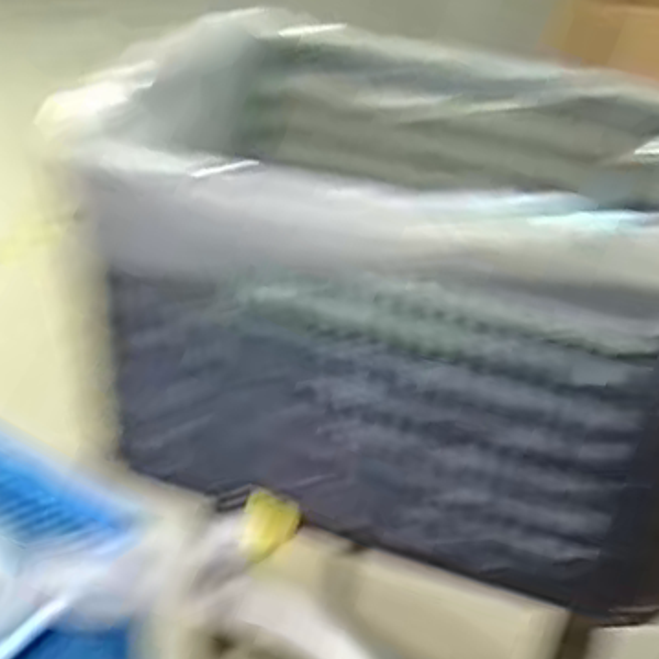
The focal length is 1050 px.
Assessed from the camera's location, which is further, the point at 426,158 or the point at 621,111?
the point at 426,158

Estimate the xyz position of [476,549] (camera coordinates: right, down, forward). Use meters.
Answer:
(0.154, 0.230, 1.078)

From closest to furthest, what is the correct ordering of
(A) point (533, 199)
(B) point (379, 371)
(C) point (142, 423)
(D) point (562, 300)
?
(D) point (562, 300) → (B) point (379, 371) → (C) point (142, 423) → (A) point (533, 199)

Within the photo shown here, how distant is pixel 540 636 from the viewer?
182.0cm

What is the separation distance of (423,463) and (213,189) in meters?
0.343

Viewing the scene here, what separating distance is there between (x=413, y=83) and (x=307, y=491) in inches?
20.21

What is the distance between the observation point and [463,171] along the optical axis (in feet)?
4.501

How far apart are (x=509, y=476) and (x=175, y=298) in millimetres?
369

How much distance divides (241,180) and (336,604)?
3.664 ft

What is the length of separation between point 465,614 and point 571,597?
771 millimetres

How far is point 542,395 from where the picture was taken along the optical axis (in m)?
0.944

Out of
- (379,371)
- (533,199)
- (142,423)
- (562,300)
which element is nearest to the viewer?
(562,300)

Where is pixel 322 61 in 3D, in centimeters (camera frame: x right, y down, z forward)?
(-0.7, -31.7, 127.8)

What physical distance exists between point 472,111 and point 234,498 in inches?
21.85

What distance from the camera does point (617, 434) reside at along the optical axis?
94.4 cm

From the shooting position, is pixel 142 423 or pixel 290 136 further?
pixel 290 136

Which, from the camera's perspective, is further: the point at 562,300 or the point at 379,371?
the point at 379,371

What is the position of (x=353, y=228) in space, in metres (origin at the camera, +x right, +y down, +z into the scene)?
(0.021, -0.084, 0.893)

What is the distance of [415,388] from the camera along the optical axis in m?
0.986

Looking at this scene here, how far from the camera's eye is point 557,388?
934mm

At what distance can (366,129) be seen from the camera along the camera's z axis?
1.347m

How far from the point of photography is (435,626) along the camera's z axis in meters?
1.831

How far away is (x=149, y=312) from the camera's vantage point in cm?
105.6
